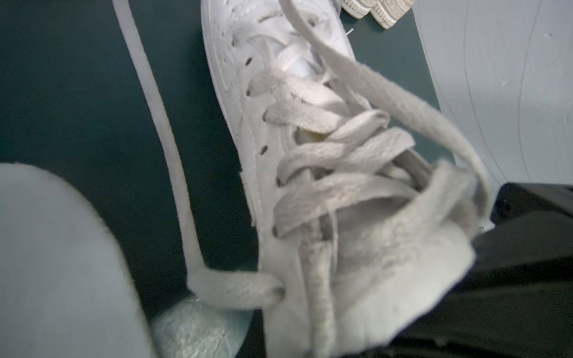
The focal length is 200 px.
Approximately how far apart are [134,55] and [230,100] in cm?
7.3

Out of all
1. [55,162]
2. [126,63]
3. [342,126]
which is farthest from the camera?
[126,63]

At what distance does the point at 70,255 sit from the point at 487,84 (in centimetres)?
62.2

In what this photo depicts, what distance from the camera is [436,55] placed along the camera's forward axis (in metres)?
0.44

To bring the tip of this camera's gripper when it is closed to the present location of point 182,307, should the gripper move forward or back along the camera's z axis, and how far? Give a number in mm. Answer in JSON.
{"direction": "forward", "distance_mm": 21}

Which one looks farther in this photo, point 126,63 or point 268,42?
point 126,63

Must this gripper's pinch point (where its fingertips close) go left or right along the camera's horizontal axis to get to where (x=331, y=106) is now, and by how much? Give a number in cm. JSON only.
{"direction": "right", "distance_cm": 1.9}

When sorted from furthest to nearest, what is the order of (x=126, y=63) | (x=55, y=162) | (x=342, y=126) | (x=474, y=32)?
(x=474, y=32) > (x=126, y=63) > (x=55, y=162) > (x=342, y=126)

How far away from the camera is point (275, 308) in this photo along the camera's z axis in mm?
62

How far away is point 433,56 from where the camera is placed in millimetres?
447

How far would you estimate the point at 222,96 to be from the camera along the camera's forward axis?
10.8 cm

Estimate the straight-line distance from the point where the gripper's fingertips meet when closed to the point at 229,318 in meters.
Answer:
0.06

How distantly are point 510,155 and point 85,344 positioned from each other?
0.64 metres

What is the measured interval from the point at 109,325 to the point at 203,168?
8.4 centimetres

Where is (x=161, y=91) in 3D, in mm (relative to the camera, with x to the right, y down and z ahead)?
(-78, -50, 126)

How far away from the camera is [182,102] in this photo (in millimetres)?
132

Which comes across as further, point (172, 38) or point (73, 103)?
point (172, 38)

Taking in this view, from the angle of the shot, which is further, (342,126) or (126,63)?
(126,63)

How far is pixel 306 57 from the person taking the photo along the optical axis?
0.311ft

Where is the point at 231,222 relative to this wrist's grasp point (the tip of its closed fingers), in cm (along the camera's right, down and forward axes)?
(-3.7, -2.1, 4.4)

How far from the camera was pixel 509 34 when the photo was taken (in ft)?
1.19

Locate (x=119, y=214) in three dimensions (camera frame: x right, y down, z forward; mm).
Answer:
(-88, 19, 106)

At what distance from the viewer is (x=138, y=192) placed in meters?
0.11

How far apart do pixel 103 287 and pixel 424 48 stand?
2.048 feet

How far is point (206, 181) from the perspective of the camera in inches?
5.27

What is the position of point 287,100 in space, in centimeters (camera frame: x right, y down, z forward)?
(0.1, -2.8, 8.1)

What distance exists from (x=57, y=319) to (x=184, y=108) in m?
0.11
